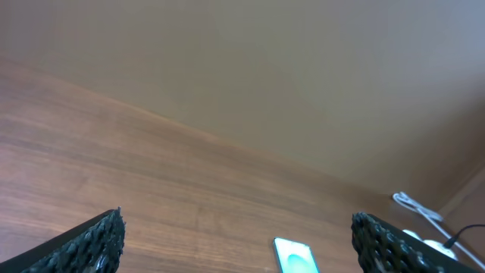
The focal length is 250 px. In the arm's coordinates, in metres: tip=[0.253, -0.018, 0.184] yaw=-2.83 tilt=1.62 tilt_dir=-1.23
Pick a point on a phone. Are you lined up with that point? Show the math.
Phone: at (297, 252)
Spot straight below the gripper: below the picture
Error right in the picture: about 0.189 m
Error up in the picture: about 0.214 m
Picture right, in the arm's axes = (cos(yaw), sin(yaw)) = (cos(-2.83), sin(-2.83)) = (-0.952, -0.307)
Picture up, in the arm's axes = (-sin(yaw), cos(yaw)) = (0.307, -0.952)
Move = error right * picture right + error up * picture up = 0.189 * (-0.952, -0.307) + 0.214 * (0.307, -0.952) = (-0.114, -0.262) m
Goal = tip + move = (0.253, -0.018) + (-0.114, -0.262) = (0.139, -0.280) m
Distance to move = sqrt((-0.114)^2 + (-0.262)^2) = 0.286 m
Lined up (within 0.02 m)? 0.286 >= 0.02, so no
